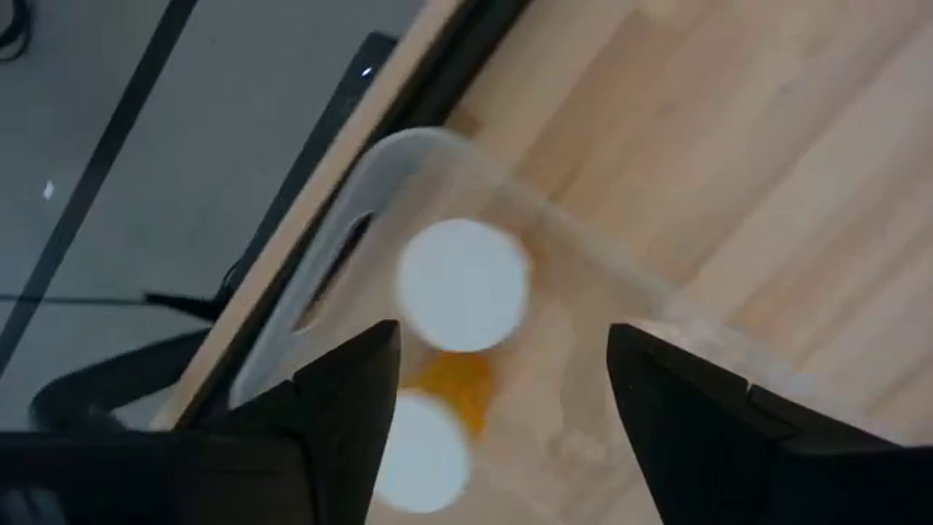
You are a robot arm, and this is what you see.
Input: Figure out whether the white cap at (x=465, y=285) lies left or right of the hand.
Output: left
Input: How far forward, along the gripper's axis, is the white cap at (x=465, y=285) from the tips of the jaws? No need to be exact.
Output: 5 cm
